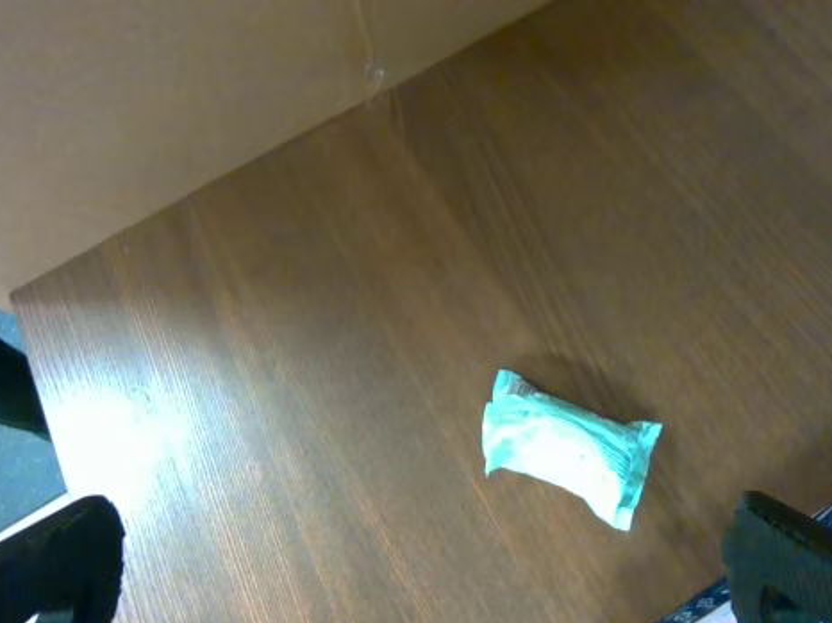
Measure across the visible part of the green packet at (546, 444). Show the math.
Physical size ≈ 11.4 cm
Endpoints: (482, 422), (644, 478)
Size in pixels = √((644 − 482)² + (478 − 422)²) = 171 px
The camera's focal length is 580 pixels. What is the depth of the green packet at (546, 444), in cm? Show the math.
Distance = focal length × physical size ÷ size in pixels = 580 × 11.4 ÷ 171 = 38.7 cm
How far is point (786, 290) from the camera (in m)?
0.45
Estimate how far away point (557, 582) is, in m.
0.39
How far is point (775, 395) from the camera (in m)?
0.42
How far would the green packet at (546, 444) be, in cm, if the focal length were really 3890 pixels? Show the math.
Distance = focal length × physical size ÷ size in pixels = 3890 × 11.4 ÷ 171 = 259.3 cm
